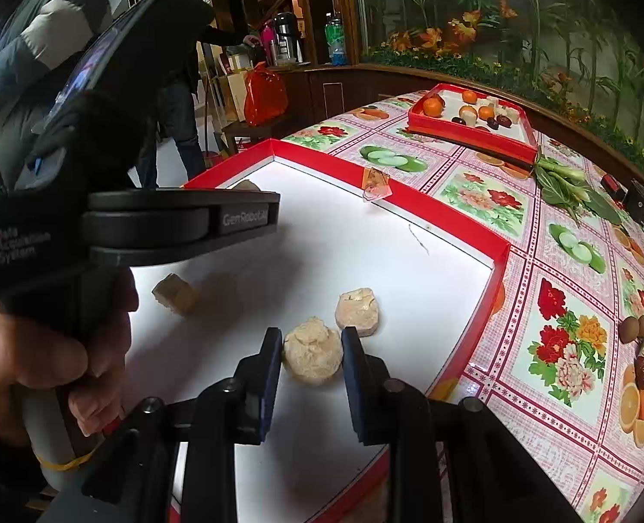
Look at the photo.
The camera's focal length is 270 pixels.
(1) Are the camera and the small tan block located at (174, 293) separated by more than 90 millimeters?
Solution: yes
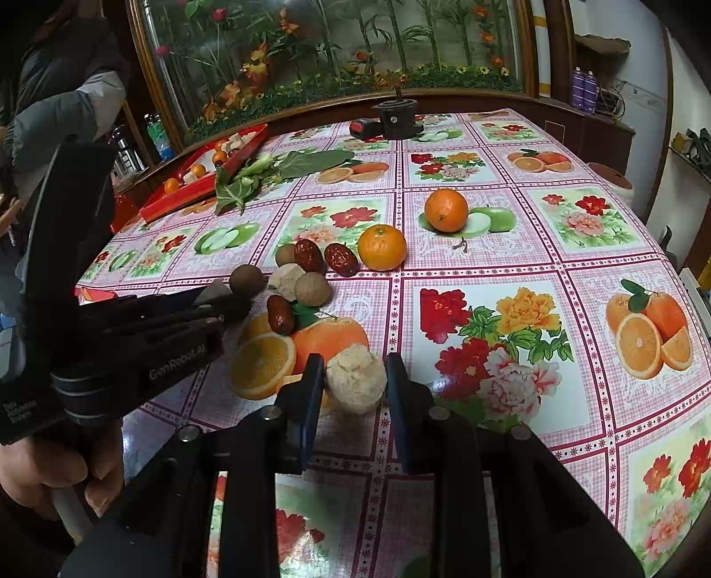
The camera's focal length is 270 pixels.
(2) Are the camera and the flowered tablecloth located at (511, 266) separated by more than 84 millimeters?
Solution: yes
